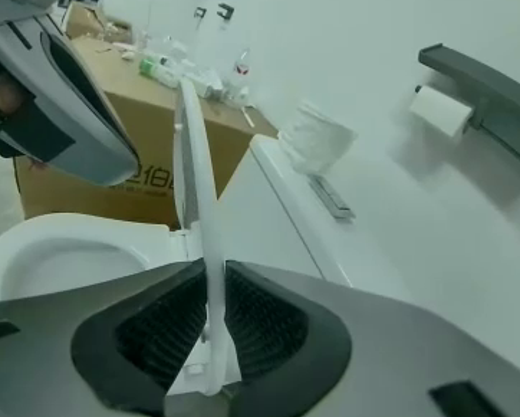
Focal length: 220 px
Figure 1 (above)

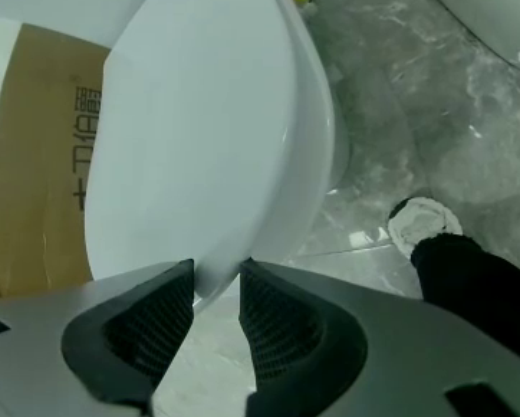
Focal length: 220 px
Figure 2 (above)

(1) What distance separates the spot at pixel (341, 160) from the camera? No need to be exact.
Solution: ~0.49 meters.
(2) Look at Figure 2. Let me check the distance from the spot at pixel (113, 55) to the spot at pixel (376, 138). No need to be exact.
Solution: ~0.59 meters.
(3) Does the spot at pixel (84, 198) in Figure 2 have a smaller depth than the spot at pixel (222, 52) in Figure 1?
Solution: Yes.
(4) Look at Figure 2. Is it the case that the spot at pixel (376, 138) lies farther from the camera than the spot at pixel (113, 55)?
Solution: Yes.
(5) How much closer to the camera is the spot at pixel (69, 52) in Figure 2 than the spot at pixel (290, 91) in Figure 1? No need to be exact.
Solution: 0.37 meters.
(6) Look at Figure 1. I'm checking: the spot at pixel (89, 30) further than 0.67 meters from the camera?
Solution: Yes.
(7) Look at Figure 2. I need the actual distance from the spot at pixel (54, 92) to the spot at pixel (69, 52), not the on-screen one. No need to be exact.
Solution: ~0.15 meters.
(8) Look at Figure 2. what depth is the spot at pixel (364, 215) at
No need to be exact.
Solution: ~0.52 meters.
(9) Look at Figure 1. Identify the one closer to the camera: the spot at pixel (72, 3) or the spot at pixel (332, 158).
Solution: The spot at pixel (332, 158).
